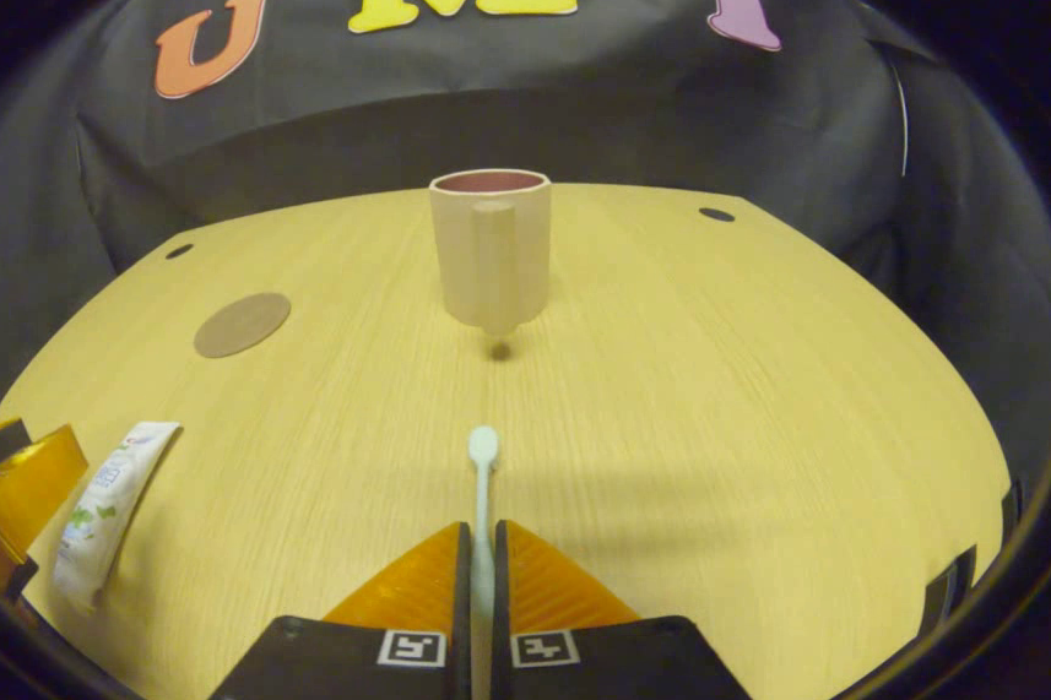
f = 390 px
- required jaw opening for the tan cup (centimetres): 7.0
